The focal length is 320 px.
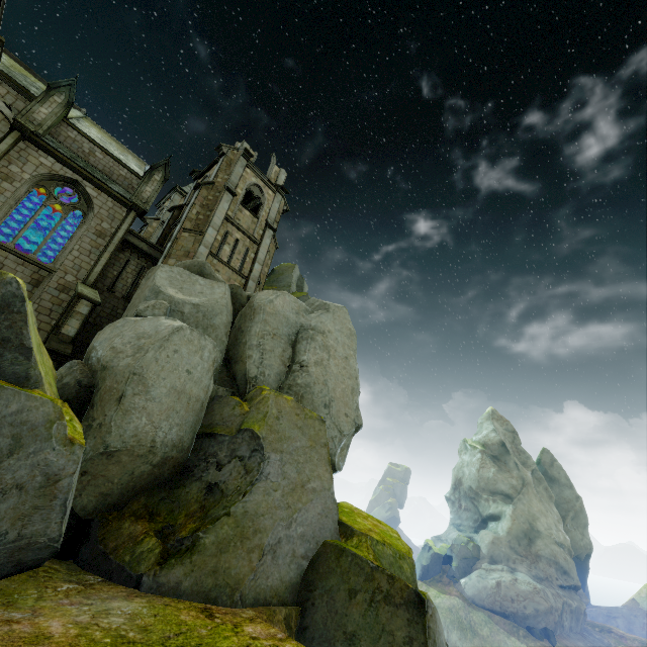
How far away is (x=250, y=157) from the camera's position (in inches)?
1042

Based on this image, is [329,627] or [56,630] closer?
[56,630]

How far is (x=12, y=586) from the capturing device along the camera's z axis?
6727 mm

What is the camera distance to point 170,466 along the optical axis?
36.1ft

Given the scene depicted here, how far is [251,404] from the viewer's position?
44.1 ft

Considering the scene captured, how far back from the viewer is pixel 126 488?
398 inches

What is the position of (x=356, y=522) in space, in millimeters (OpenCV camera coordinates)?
(1250, 7561, 12312)

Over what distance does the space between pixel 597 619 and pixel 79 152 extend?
3345 inches

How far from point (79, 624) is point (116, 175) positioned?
25.7 metres

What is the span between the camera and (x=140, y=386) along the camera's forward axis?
1034 centimetres

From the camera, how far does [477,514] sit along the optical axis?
1976 inches

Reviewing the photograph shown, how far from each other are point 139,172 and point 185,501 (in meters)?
26.1

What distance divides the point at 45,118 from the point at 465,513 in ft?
216

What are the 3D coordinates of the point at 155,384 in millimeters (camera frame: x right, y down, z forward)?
(-5545, 2015, 10656)

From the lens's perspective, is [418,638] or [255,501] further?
[255,501]

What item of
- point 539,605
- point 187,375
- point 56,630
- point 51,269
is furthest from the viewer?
point 539,605

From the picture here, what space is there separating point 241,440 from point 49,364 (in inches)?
260

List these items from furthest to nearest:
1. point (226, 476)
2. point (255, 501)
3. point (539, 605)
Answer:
point (539, 605), point (226, 476), point (255, 501)

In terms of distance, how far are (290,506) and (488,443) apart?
5499 centimetres

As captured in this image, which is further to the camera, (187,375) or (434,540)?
(434,540)

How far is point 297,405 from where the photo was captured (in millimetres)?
13656

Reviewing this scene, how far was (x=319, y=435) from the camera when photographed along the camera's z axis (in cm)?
1309

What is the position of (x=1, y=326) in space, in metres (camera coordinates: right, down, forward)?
(-7.57, 0.06, 7.61)
